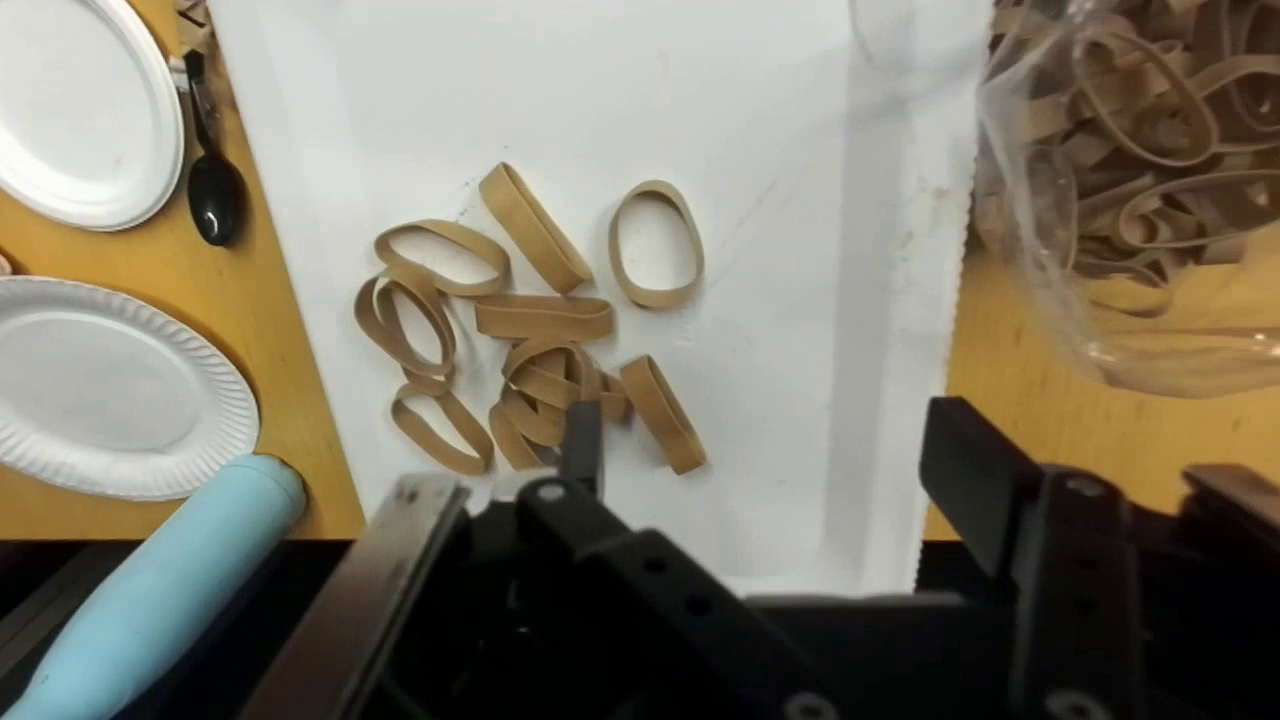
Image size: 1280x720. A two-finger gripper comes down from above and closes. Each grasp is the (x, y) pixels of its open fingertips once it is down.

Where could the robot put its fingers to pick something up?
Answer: [[185, 193], [253, 210]]

